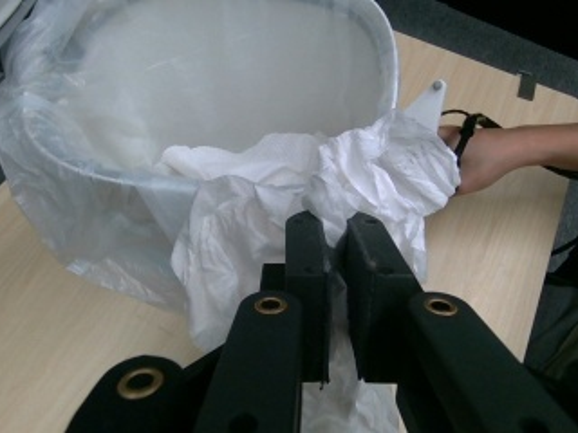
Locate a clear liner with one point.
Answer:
(76, 208)

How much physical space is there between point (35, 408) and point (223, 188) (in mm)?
359

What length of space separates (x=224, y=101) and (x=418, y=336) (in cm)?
30.1

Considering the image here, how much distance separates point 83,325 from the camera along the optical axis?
1.294ft

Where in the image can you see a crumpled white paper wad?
(275, 181)

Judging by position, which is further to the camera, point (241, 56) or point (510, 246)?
point (510, 246)

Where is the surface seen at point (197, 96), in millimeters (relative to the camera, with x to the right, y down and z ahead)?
(-75, -99, 326)

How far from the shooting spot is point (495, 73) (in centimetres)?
55.5

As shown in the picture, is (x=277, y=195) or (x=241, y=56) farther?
(x=241, y=56)

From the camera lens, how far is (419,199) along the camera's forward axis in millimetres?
133

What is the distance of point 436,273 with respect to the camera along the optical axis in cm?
42.2

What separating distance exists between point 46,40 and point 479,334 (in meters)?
0.25

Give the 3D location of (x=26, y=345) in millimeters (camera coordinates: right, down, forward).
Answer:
(-257, 126, 385)

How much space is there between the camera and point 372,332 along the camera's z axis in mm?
80

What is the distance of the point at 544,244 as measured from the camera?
437mm

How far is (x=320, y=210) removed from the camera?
0.11 m

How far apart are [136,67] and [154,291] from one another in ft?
0.54

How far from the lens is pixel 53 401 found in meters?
0.36

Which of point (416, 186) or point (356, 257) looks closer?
point (356, 257)
